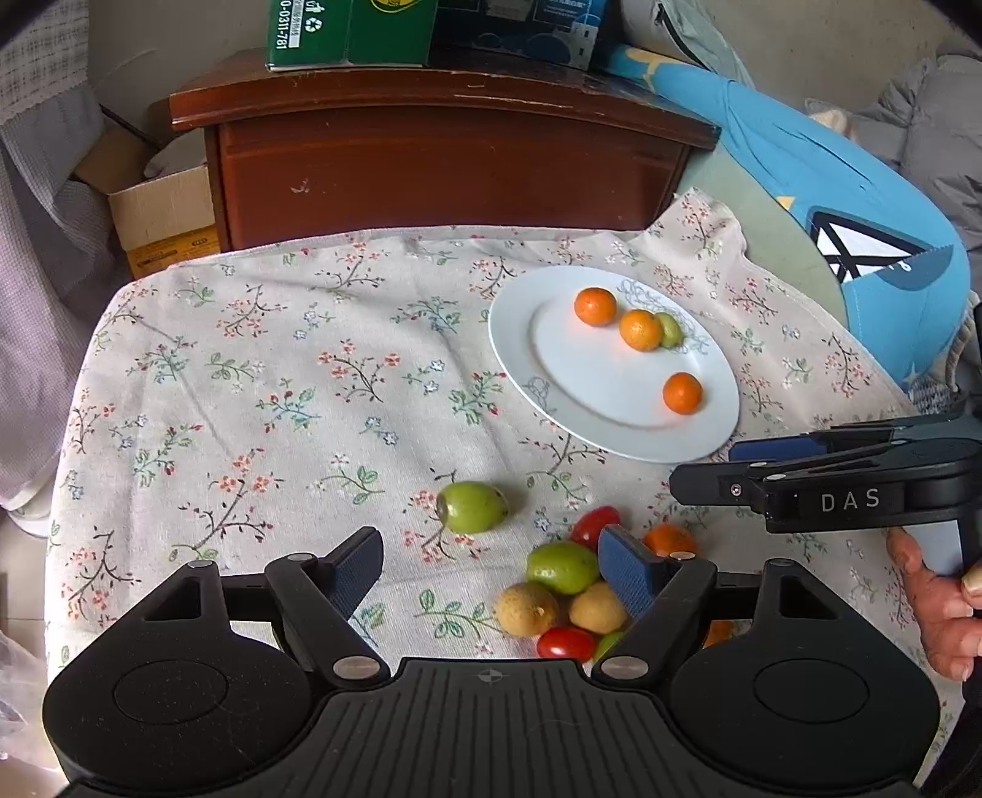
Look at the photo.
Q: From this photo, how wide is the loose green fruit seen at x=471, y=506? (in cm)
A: about 3.7 centimeters
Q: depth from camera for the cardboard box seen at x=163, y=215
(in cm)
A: about 35.2 centimeters
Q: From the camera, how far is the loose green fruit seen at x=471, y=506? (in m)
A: about 0.221 meters
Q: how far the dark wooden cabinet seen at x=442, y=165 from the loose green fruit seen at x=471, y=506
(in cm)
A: about 27.8 centimeters
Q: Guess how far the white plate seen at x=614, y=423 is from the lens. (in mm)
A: about 291 millimeters
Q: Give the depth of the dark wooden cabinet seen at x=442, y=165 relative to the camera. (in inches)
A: about 13.1 inches
